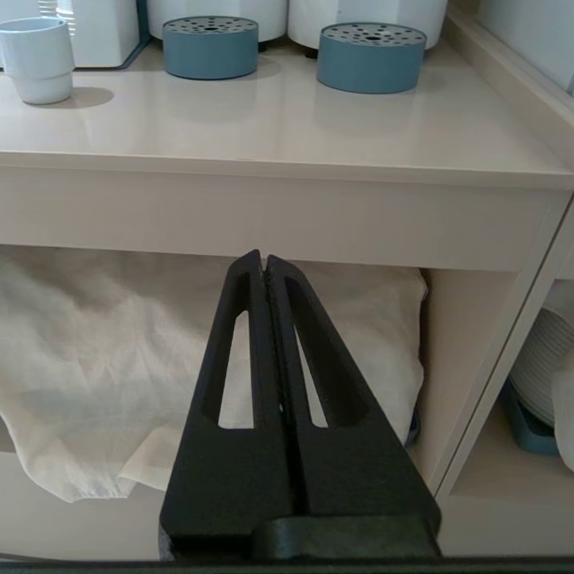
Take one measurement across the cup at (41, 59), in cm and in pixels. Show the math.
Physical span ≈ 7.2 cm
Edges: (3, 66), (72, 54)
Span in the image = √((72 − 3)² + (66 − 54)²) = 70 px
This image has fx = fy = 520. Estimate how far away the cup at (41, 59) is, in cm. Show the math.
Depth = focal length × physical span ÷ span in the image = 520 × 7.2 ÷ 70 = 53.5 cm
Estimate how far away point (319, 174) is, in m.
0.454
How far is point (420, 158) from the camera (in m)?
0.452
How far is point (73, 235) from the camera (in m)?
0.535
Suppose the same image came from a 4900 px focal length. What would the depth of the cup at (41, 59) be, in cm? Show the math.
Depth = focal length × physical span ÷ span in the image = 4900 × 7.2 ÷ 70 = 504.0 cm
